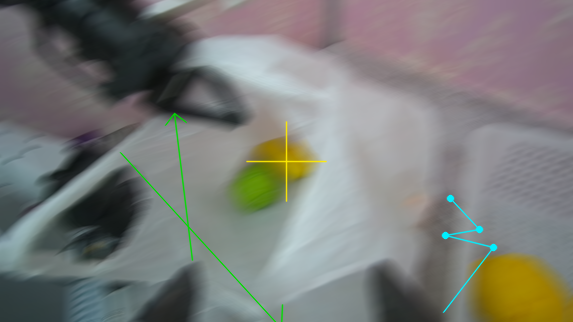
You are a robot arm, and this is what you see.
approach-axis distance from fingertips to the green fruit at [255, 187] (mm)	228
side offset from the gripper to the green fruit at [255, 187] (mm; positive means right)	-38
